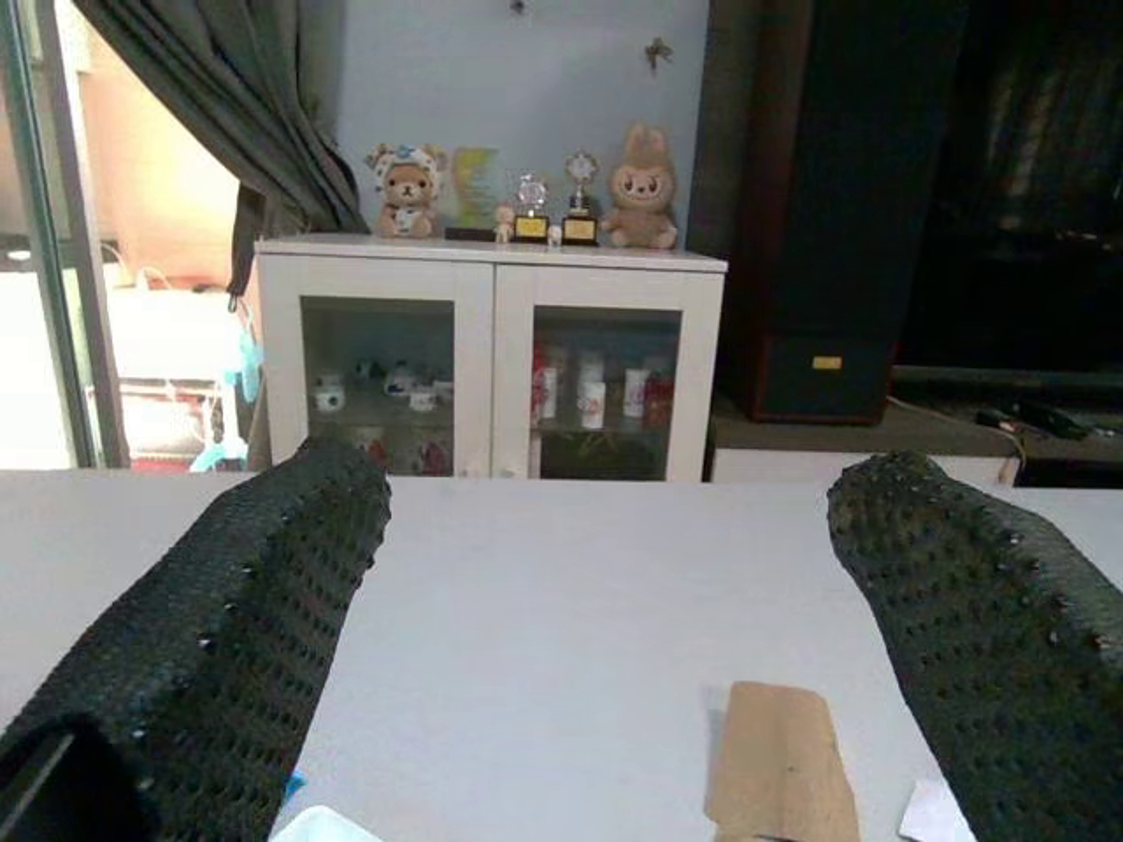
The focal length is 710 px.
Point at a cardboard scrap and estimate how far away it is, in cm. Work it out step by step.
Pixel: (772, 763)
Edges: (708, 761), (843, 761)
Size in pixels = 843 - 708 = 135 px
Physical size: about 6.3 cm
Distance from the camera = focal length * physical size / size in pixels = 710 * 6.3 / 135 = 33.1 cm
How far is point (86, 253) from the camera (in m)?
1.290
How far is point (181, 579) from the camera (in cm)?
6.5
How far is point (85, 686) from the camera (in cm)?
5.6
